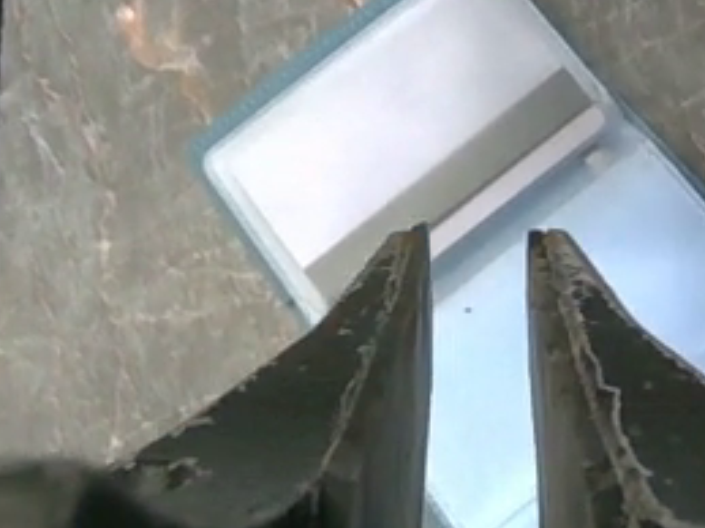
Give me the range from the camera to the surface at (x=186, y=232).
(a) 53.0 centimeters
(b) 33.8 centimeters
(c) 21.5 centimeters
(b)
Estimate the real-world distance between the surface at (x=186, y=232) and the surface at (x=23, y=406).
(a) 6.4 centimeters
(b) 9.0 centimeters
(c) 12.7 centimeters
(a)
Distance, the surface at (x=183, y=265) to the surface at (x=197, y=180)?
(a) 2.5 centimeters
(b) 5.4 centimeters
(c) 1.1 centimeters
(a)
